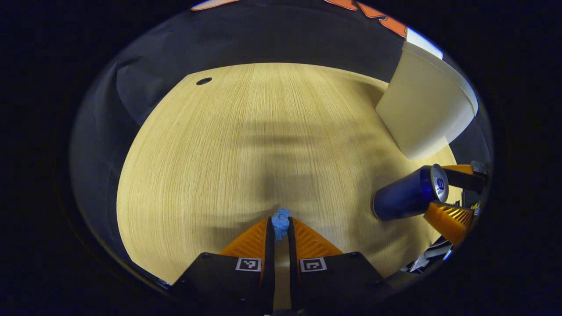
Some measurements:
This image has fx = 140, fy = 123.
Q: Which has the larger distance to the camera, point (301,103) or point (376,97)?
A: point (376,97)
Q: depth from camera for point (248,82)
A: about 12.1 inches
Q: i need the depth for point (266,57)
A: about 14.2 inches
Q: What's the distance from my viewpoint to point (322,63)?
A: about 15.4 inches
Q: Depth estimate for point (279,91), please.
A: about 11.4 inches
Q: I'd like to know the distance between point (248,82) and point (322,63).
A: about 12.5 inches
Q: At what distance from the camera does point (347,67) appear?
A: about 15.7 inches
